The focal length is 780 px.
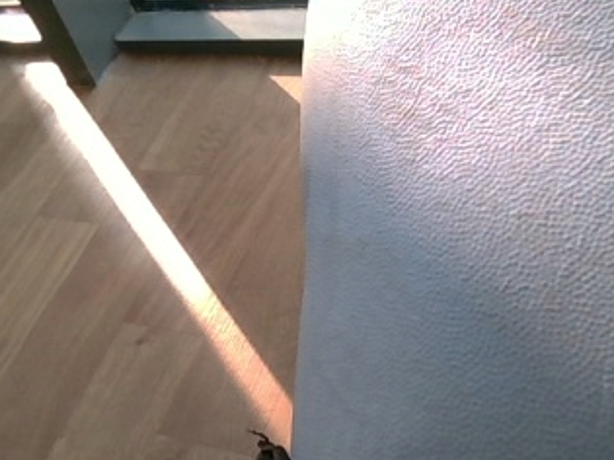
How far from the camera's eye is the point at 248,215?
3.343 feet

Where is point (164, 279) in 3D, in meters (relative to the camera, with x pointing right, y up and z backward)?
(-0.180, -0.063, -0.970)

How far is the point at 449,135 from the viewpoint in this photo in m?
0.091

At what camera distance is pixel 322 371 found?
0.084m

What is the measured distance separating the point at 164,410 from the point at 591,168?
0.788 metres

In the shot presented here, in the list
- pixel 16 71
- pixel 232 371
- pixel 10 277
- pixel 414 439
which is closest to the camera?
pixel 414 439

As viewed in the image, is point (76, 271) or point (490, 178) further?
point (76, 271)

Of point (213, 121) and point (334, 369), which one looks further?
point (213, 121)

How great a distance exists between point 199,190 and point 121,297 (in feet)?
0.656

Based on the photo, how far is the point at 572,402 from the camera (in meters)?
0.072

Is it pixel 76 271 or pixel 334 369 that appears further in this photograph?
pixel 76 271

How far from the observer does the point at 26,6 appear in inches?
48.31

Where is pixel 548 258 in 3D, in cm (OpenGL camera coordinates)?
(2.4, -0.3, -7.9)

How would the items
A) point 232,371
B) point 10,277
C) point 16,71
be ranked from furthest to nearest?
point 16,71 → point 10,277 → point 232,371

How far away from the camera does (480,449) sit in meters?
0.073

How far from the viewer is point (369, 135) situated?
0.315ft

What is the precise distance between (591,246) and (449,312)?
0.049ft

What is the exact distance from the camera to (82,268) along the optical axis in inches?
40.24

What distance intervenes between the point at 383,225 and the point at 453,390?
0.021m

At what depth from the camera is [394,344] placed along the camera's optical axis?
0.081 metres

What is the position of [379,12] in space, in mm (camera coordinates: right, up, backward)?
(9, 29, -107)

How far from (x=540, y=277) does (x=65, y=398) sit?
34.08 inches

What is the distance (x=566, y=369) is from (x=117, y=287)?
948 mm
